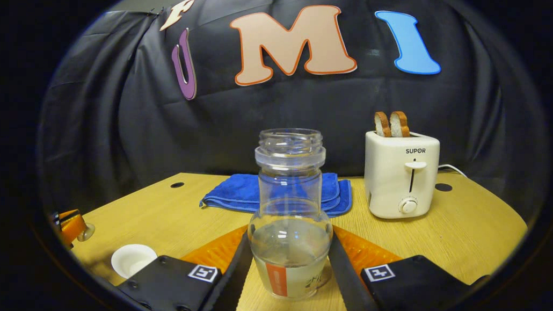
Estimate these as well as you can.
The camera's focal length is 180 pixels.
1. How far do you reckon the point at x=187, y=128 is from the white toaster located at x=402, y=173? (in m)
0.724 m
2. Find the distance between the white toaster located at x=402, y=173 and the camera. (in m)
0.213 m
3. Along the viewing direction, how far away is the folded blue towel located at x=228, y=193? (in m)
0.407 m
